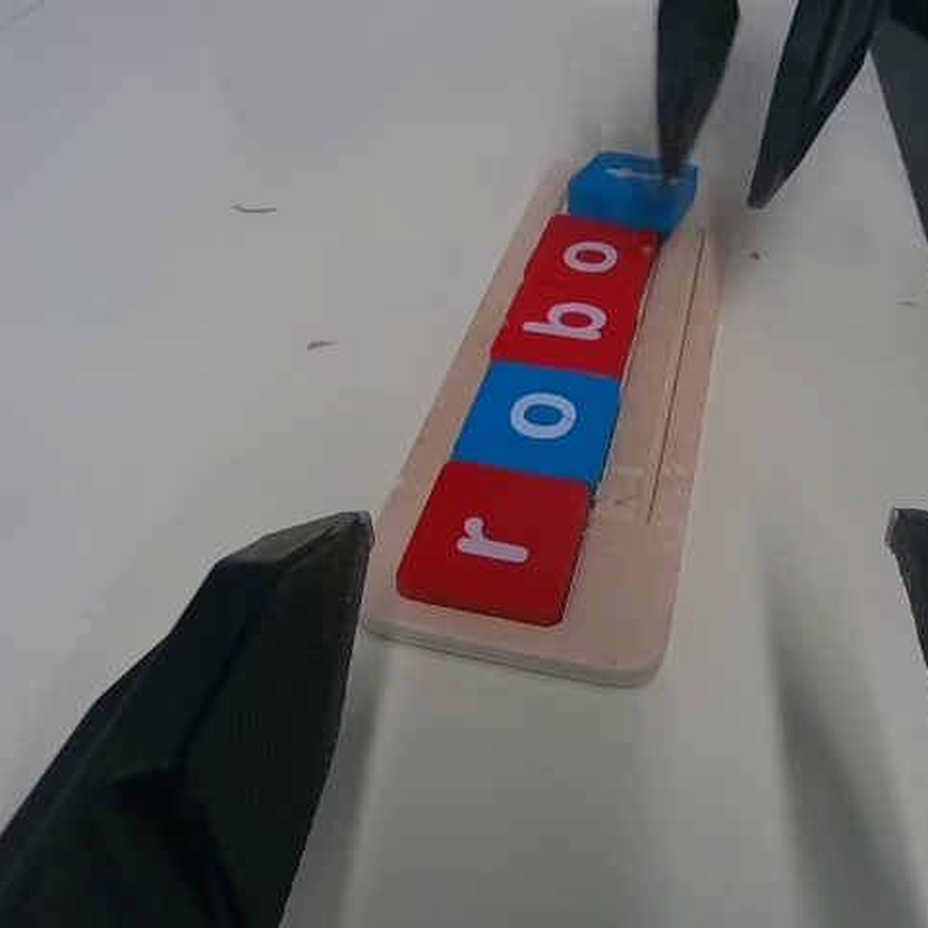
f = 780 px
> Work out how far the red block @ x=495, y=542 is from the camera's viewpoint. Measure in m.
0.149 metres.
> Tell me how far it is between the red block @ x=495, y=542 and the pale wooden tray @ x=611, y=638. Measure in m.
0.029 metres.
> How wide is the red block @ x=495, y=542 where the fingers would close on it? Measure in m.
0.031 metres.
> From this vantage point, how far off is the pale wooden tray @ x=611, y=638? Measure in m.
0.145 metres.
